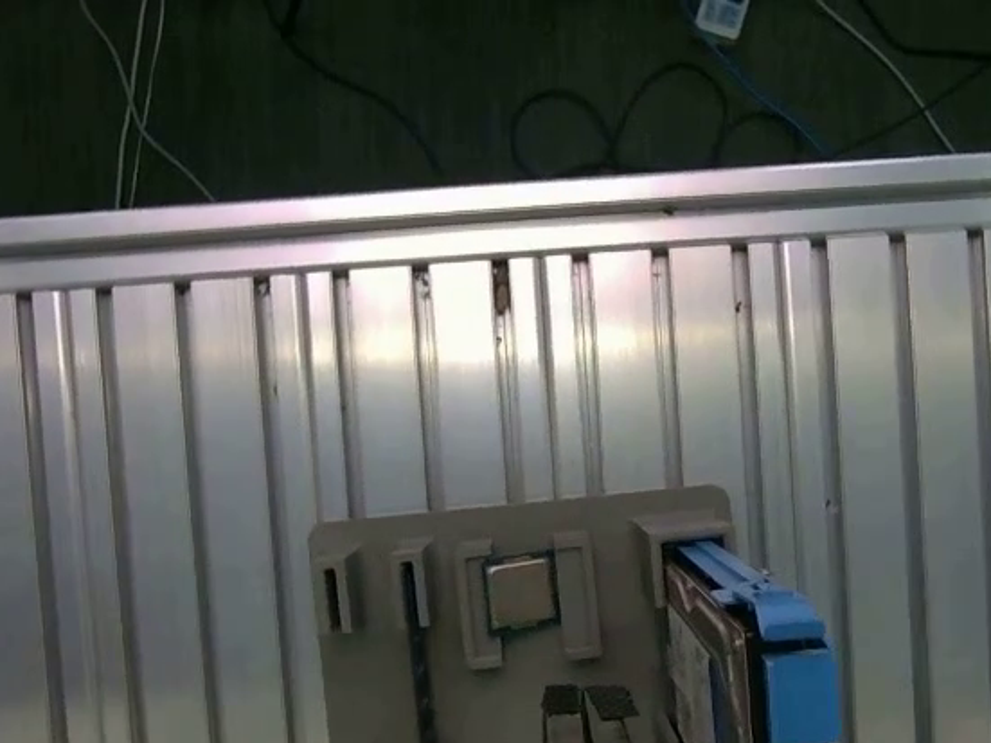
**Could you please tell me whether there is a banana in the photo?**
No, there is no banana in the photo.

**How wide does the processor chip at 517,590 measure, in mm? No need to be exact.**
Around 31 mm

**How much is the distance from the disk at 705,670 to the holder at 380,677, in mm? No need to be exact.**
Around 173 mm

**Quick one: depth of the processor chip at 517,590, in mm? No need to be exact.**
Around 339 mm

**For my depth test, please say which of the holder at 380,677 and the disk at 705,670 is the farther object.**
The holder

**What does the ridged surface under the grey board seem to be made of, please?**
Silvery metal, possibly aluminium

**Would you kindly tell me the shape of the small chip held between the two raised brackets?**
The chip is roughly square.

